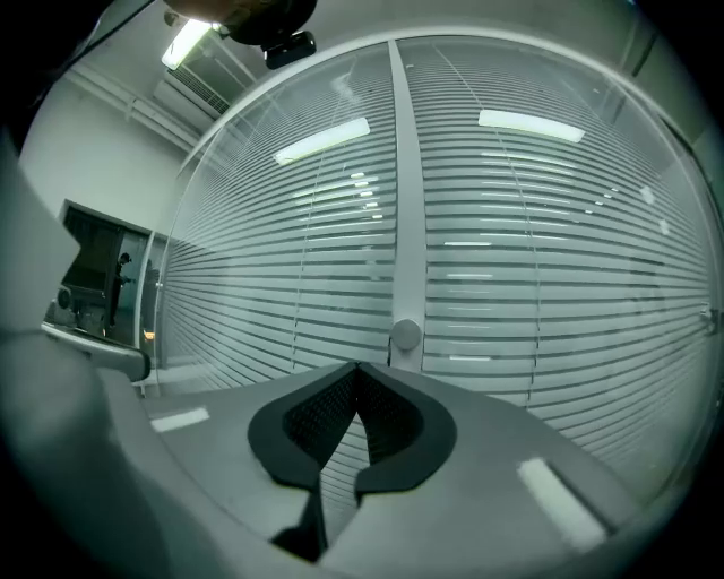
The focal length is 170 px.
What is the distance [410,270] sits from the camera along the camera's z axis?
0.180 metres

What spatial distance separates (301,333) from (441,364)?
20.3 cm

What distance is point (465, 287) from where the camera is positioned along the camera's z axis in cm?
18.2

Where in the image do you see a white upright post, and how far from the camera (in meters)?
[404, 204], 0.194 meters

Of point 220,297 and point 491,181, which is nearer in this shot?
point 491,181

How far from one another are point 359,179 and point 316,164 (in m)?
0.120

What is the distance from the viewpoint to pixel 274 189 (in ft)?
1.086

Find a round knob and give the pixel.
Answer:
(406,334)

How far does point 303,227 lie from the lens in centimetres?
28.1

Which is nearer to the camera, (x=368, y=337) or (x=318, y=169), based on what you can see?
(x=368, y=337)

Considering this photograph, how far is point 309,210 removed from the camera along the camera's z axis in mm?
283

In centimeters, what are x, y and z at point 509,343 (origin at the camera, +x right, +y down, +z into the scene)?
(16.6, 6.6, 15.3)

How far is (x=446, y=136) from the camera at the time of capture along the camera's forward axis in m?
0.212

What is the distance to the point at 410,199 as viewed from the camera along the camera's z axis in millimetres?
192

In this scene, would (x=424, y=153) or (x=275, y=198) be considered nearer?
(x=424, y=153)

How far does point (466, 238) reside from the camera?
188 millimetres

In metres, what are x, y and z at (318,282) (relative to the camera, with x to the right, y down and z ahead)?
(-0.068, -0.005, 0.255)

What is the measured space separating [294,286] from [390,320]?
16.5 cm

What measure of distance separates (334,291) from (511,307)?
22.9 cm
